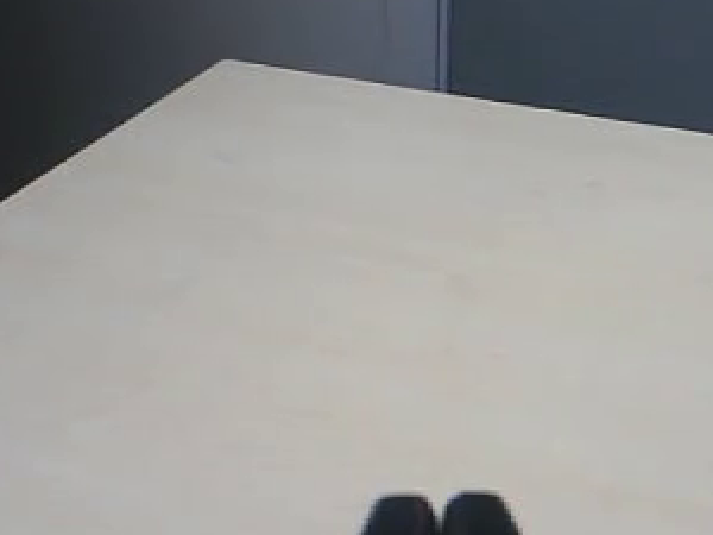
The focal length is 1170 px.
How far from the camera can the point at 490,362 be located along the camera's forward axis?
0.498m

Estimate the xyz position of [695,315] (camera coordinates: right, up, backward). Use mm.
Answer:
(156, -22, -531)

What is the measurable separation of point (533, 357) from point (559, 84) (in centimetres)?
61.4

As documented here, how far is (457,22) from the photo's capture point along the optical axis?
108.2 cm

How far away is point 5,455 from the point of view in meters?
0.445

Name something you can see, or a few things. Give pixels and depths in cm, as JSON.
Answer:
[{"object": "bench", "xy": [619, 303], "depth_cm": 54.0}]

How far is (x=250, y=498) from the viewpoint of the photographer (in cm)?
42.2

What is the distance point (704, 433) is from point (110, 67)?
1.047 meters

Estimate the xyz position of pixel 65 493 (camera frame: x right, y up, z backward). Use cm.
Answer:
(-10.3, -8.1, -42.5)

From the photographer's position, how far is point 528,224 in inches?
23.93

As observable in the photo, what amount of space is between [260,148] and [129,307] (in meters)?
0.188

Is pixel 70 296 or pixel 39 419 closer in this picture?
pixel 39 419

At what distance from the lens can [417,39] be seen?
1112 millimetres

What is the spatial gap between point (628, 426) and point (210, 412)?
0.545 feet

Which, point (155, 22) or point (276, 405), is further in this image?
point (155, 22)

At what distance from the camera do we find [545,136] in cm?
71.0

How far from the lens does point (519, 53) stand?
1.068m

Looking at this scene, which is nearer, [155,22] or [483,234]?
[483,234]
